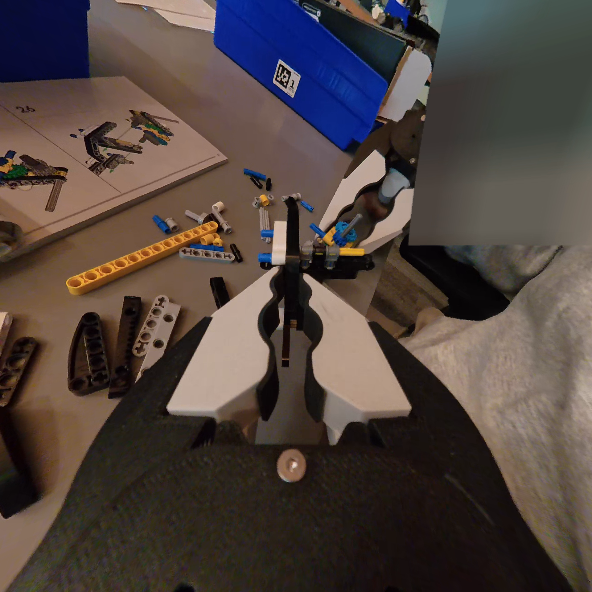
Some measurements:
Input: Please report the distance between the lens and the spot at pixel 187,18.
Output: 15.6 in.
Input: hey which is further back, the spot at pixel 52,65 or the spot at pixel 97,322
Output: The spot at pixel 52,65.
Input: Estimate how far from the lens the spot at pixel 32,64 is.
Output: 7.3 in.
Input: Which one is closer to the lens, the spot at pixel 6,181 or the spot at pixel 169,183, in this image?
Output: The spot at pixel 6,181.
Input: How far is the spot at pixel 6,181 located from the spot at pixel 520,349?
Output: 14.5 in.
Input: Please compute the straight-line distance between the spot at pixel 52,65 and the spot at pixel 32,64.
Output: 0.5 in.
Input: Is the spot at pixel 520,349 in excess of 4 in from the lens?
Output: Yes.
